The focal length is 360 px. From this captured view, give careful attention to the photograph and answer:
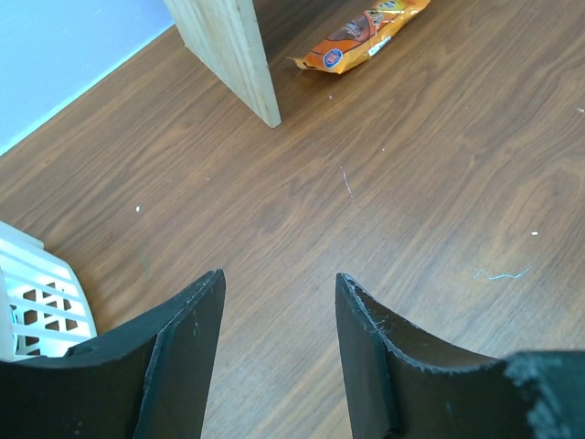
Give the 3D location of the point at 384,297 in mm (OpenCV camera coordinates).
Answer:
(83, 73, 346)

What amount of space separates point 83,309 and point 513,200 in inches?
17.56

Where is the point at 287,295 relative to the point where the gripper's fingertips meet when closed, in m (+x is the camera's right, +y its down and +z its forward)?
(-0.003, 0.049, 0.208)

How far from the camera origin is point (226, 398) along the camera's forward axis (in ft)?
1.078

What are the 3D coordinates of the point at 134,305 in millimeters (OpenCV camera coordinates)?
(-171, 87, 370)

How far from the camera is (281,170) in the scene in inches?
16.09

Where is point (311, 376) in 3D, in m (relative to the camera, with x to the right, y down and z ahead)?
(0.012, 0.142, 0.327)

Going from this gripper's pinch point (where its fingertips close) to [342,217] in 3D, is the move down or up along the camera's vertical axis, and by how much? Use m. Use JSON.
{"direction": "up", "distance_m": 0.030}

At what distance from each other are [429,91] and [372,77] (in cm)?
7.1

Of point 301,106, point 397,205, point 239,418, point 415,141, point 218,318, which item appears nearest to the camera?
point 218,318

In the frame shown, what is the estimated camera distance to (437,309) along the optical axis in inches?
13.23

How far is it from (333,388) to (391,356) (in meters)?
0.282

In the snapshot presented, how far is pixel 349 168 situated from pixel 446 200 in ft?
0.356

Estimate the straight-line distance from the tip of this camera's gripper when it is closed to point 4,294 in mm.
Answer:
207

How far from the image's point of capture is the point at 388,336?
83 mm

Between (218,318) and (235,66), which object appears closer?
(218,318)

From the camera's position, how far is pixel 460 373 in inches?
1.63

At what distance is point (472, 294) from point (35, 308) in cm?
38.1

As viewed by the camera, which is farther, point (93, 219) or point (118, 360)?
point (93, 219)

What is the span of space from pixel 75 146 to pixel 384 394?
0.508 m

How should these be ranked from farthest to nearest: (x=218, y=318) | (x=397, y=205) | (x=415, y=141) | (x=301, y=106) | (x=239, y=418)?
(x=301, y=106) > (x=415, y=141) > (x=397, y=205) > (x=239, y=418) > (x=218, y=318)

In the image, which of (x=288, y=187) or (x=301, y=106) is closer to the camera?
(x=288, y=187)

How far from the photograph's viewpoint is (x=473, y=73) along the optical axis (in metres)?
0.428

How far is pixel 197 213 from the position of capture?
401 mm

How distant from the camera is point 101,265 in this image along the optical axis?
39.0cm

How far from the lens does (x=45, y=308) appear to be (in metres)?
0.290

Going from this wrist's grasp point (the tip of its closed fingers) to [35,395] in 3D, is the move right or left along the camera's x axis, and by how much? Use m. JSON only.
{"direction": "left", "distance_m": 0.025}
